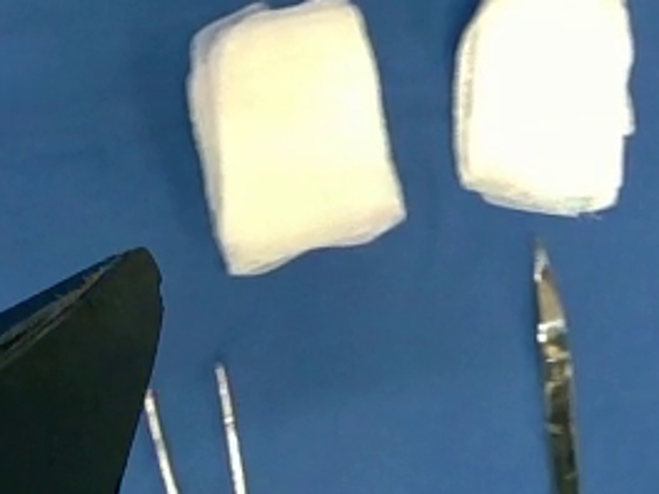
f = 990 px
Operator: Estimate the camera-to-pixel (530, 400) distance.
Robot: 32.1 cm.
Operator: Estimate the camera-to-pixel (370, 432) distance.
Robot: 30.7 cm.
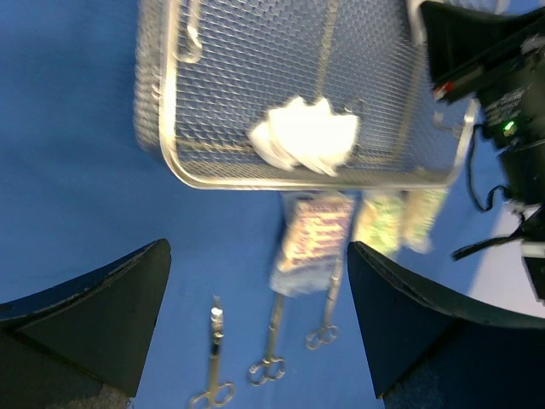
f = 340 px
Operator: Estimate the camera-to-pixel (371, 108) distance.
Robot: 36.0 cm.
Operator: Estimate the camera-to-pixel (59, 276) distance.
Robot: 22.4 cm.
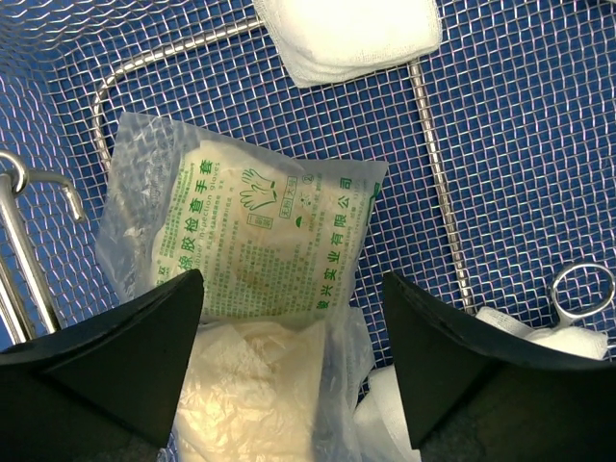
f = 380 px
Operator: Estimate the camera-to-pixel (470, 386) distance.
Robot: 7.2 cm.
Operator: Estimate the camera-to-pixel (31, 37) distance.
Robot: 15.0 cm.
